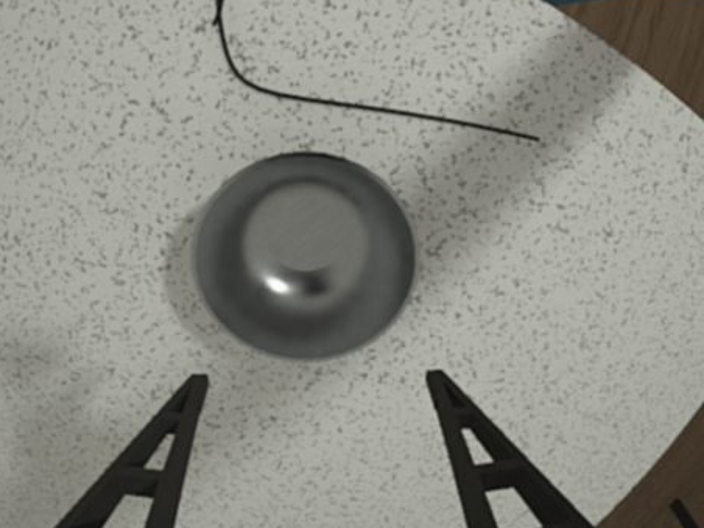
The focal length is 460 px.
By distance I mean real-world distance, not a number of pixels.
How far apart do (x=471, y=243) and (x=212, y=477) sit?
343mm

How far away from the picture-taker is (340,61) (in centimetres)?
28.4

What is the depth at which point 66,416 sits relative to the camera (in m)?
0.387

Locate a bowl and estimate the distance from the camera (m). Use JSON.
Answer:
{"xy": [306, 256], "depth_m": 0.334}

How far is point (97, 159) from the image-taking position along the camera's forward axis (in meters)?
0.293

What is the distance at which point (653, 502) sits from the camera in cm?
186.5

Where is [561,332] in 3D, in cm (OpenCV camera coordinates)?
(19.2, 6.4, 39.1)

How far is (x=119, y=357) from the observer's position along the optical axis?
0.362 m

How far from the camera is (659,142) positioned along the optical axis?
326 millimetres

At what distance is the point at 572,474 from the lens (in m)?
0.486

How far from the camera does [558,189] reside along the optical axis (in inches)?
13.18

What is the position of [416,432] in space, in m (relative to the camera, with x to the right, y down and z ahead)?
(0.063, 0.161, 0.422)
